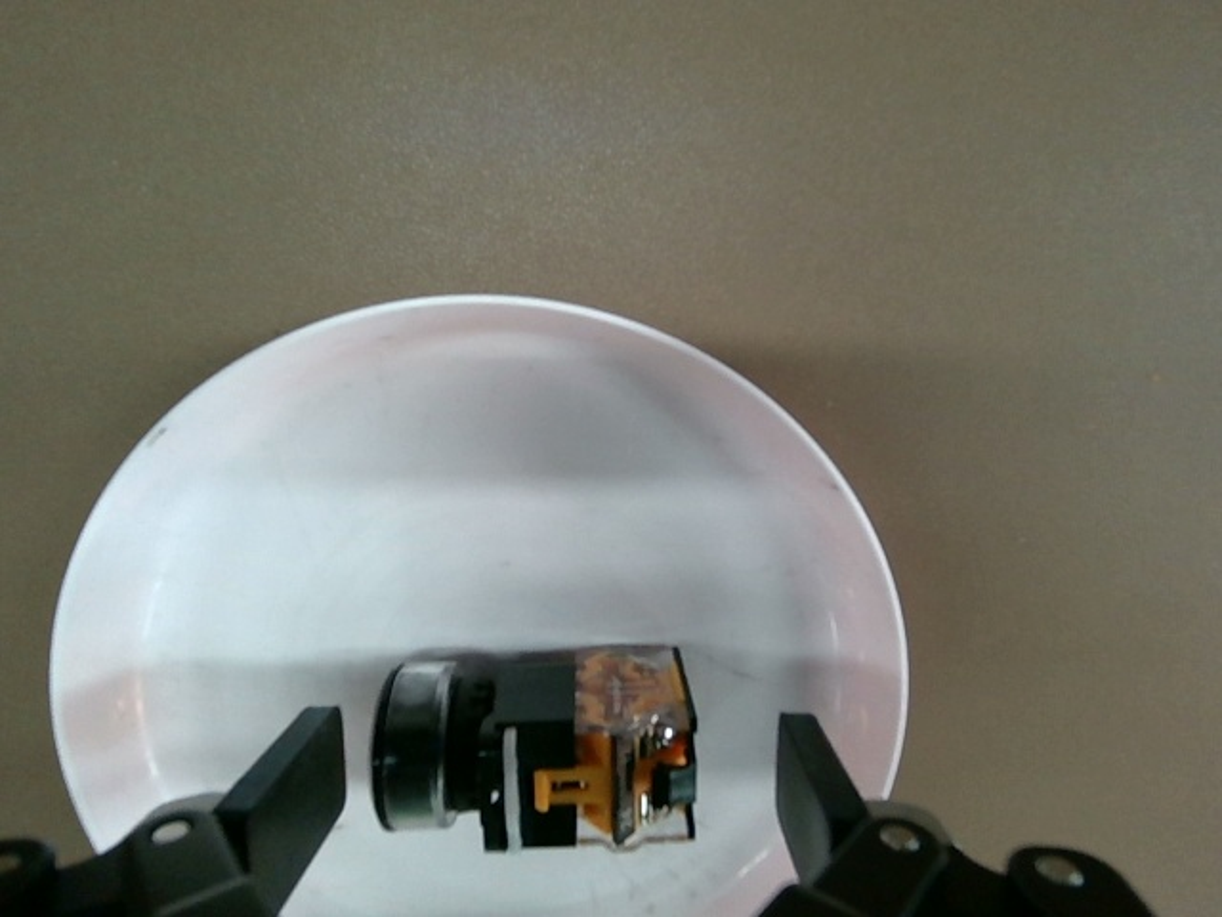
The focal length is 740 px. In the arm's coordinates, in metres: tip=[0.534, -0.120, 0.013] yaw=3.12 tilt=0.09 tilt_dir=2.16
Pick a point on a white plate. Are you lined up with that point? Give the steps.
White plate: pixel (480, 316)
Where the gripper would land: (567, 730)
Gap right in the image ≈ -0.015 m
Gap up in the image ≈ 0.090 m
Image right, in the arm's axes = (cos(yaw), sin(yaw)) = (cos(3.12), sin(3.12)) = (-1.000, 0.022)
Image up, in the arm's axes = (-sin(yaw), cos(yaw)) = (-0.022, -1.000)
Move = gap right × image right + gap up × image up = -0.015 × (-1.000, 0.022) + 0.090 × (-0.022, -1.000) = (0.013, -0.090) m
New position = tip + move = (0.534, -0.120) + (0.013, -0.090) = (0.547, -0.210) m
Length of the move = √(0.013² + (-0.090)²) = 0.091 m
Lined up (within 0.02 m)? 0.091 ≥ 0.02, so no
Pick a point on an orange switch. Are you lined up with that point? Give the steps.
Orange switch: pixel (545, 749)
Where the gripper would land: (567, 730)
Gap right in the image ≈ -0.004 m
Gap up in the image ≈ 0.006 m (measured parallel to the ground, though from here the point appears below the landing spot)
Image right, in the arm's axes = (cos(yaw), sin(yaw)) = (cos(3.12), sin(3.12)) = (-1.000, 0.022)
Image up, in the arm's axes = (-sin(yaw), cos(yaw)) = (-0.022, -1.000)
Move = gap right × image right + gap up × image up = -0.004 × (-1.000, 0.022) + 0.006 × (-0.022, -1.000) = (0.004, -0.006) m
New position = tip + move = (0.534, -0.120) + (0.004, -0.006) = (0.538, -0.126) m
Length of the move = √(0.004² + (-0.006)²) = 0.007 m
Lined up (within 0.02 m)? 0.007 < 0.02, so yes
